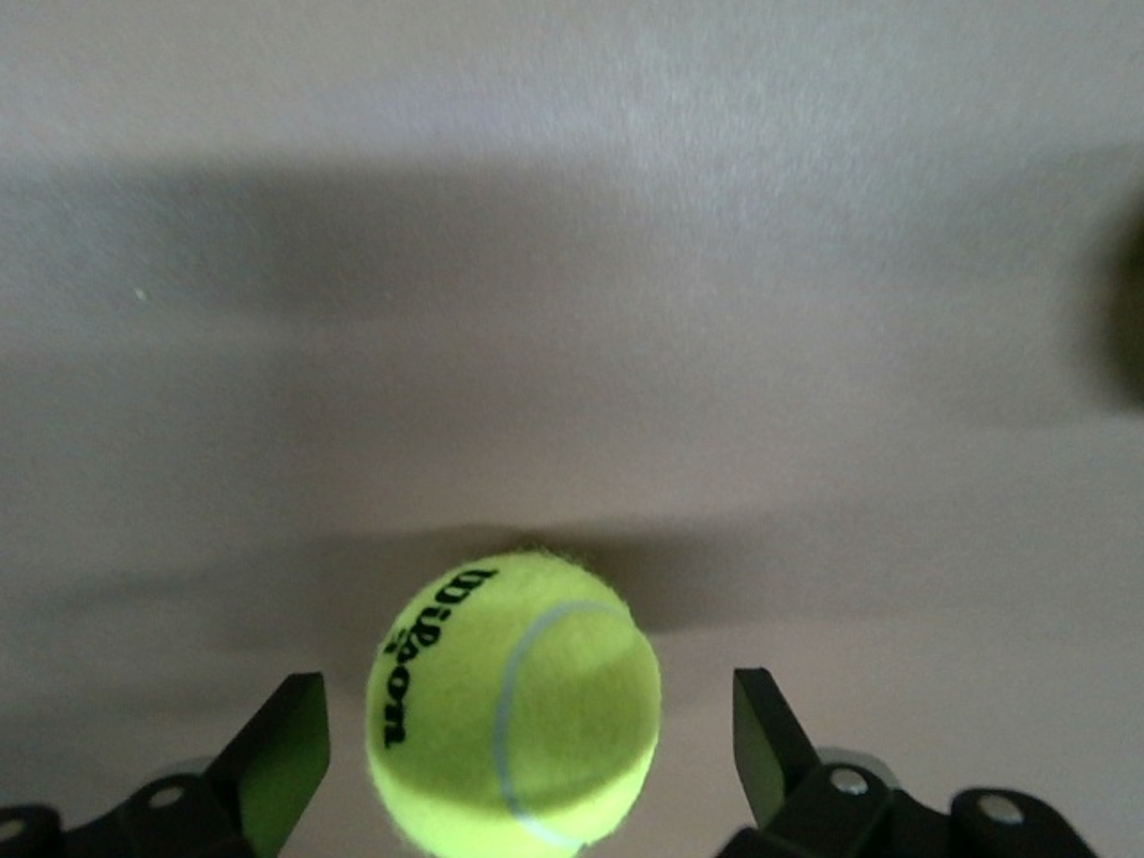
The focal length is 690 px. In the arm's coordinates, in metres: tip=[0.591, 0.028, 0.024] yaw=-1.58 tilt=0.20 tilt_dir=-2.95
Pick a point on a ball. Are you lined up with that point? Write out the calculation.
Ball: at (513, 701)
Spot straight below the gripper: (530, 683)
Offset right in the picture ≈ -0.002 m
Offset up in the picture ≈ 0.015 m (measured parallel to the ground, though from here the point appears below the landing spot)
Picture right, in the arm's axes = (cos(yaw), sin(yaw)) = (cos(-1.58), sin(-1.58)) = (-0.009, -1.000)
Picture up, in the arm's axes = (-sin(yaw), cos(yaw)) = (1.000, -0.009)
Move = offset right · picture right + offset up · picture up = -0.002 · (-0.009, -1.000) + 0.015 · (1.000, -0.009) = (0.015, 0.002) m
New position = tip + move = (0.591, 0.028) + (0.015, 0.002) = (0.606, 0.030) m
Length of the move = √(0.015² + 0.002²) = 0.015 m
Lined up (within 0.02 m)? 0.015 < 0.02, so yes
